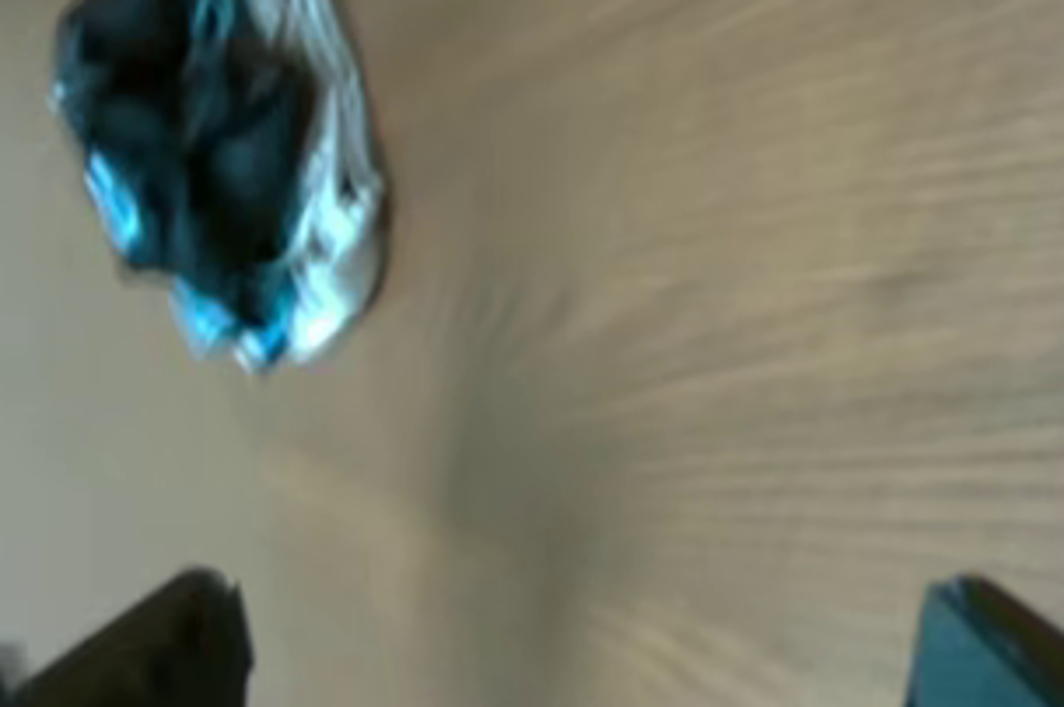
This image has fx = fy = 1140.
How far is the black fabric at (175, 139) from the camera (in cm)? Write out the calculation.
Actual size ≈ 12.5 cm
Edge pixels: (67, 120), (298, 162)
Apparent size = √((298 - 67)² + (162 - 120)²) = 235 px
Depth = focal length · actual size / apparent size = 1140 · 12.5 / 235 = 60.6 cm
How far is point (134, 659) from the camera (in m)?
0.074
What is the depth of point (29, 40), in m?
0.976
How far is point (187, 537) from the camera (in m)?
1.007
